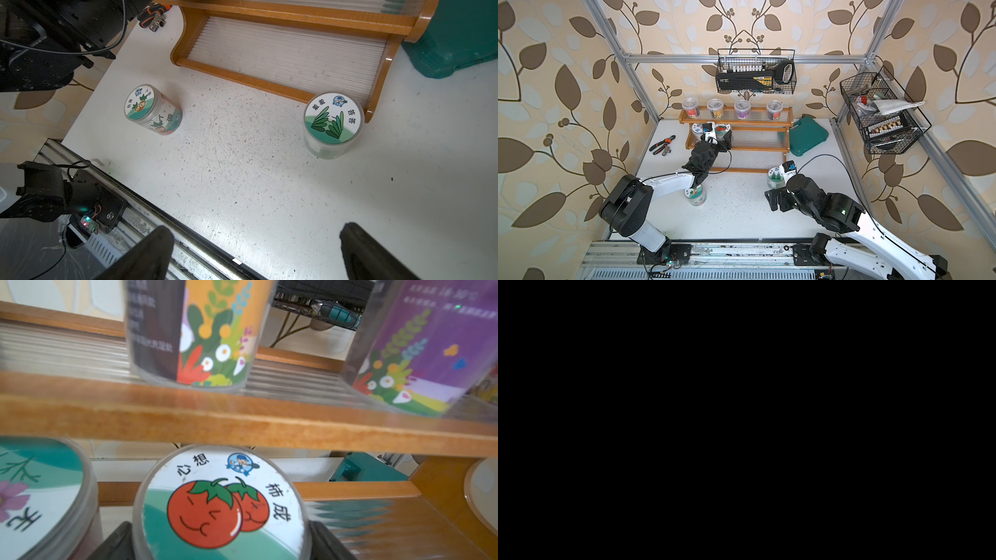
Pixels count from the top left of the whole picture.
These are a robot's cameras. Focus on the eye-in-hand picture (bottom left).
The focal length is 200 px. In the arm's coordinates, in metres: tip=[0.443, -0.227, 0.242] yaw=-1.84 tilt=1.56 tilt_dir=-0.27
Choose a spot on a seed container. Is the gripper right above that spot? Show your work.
Seed container: at (221, 512)
Going straight down, the gripper lands at: (222, 531)
Error right in the image ≈ -0.004 m
Error up in the image ≈ -0.002 m
Image right, in the arm's axes = (cos(yaw), sin(yaw)) = (cos(-1.84), sin(-1.84)) = (-0.266, -0.964)
Image up, in the arm's axes = (-sin(yaw), cos(yaw)) = (0.964, -0.266)
Move = error right × image right + error up × image up = -0.004 × (-0.266, -0.964) + (-0.002) × (0.964, -0.266) = (-0.001, 0.004) m
New position = tip + move = (0.443, -0.227) + (-0.001, 0.004) = (0.442, -0.223) m
Distance to move = √((-0.001)² + 0.004²) = 0.004 m
Lined up (within 0.02 m)? 0.004 < 0.02, so yes
